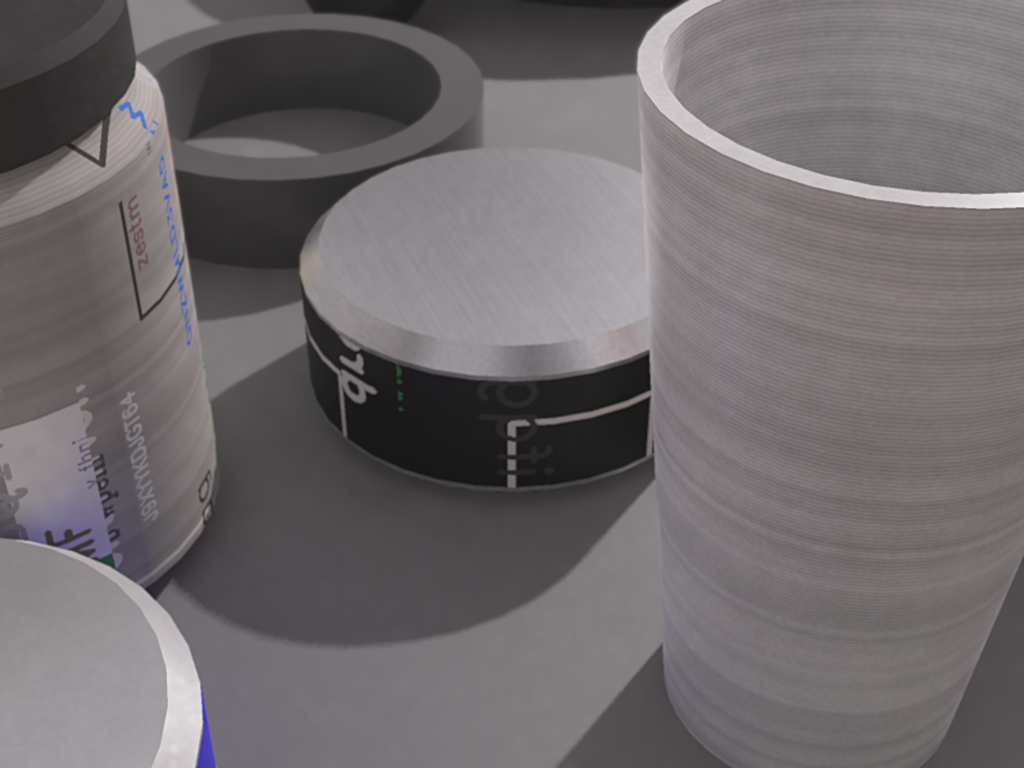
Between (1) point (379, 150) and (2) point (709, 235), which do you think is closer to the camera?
(2) point (709, 235)

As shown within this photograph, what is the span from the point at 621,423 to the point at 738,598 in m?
0.074

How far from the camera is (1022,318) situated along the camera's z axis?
0.164 metres

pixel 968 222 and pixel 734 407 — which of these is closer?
pixel 968 222

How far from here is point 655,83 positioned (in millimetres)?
177

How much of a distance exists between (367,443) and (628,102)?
17.8 centimetres

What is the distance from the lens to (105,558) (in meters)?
0.243

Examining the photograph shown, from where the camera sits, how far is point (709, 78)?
0.664 ft

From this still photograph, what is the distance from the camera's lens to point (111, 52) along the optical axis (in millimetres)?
214

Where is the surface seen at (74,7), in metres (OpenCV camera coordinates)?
(-0.064, -0.055, 0.214)

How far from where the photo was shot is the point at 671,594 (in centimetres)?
22.3

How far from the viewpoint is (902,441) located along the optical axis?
6.91 inches

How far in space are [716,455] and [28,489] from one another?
4.28 inches

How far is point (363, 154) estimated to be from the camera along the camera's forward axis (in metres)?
0.345

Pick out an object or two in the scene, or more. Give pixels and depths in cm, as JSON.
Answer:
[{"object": "can", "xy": [485, 319], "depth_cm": 26.9}]

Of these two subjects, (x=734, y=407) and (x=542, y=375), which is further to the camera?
(x=542, y=375)

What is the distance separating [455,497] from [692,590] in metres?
0.079

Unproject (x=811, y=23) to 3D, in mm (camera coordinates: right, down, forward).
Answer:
(43, -51, 207)
